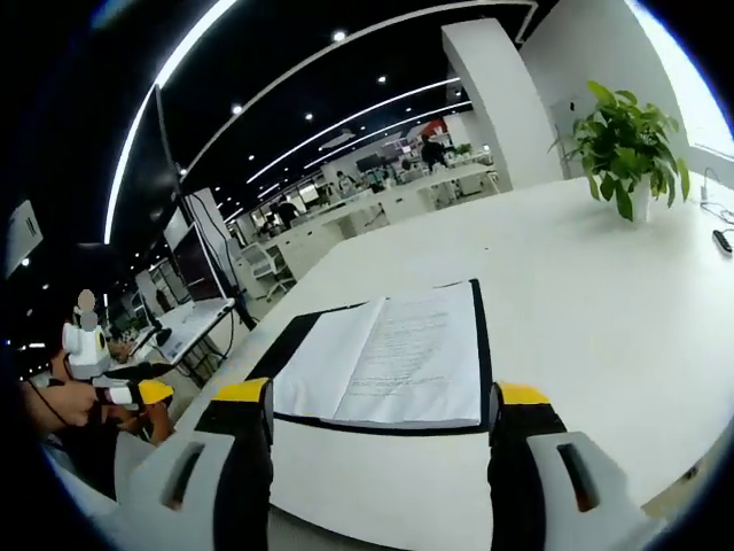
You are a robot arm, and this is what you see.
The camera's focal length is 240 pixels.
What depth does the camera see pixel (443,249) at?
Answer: About 66.5 centimetres.
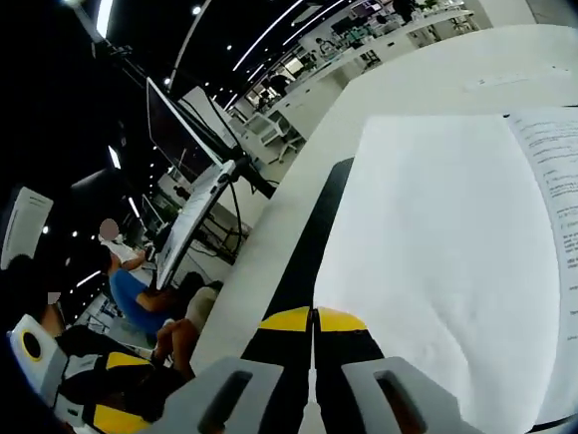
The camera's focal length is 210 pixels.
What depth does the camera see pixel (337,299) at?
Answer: About 18.1 centimetres.
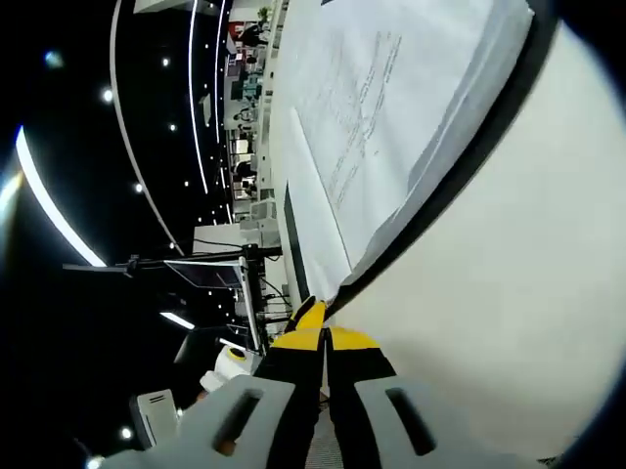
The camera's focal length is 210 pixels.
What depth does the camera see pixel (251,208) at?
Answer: About 326.4 centimetres.
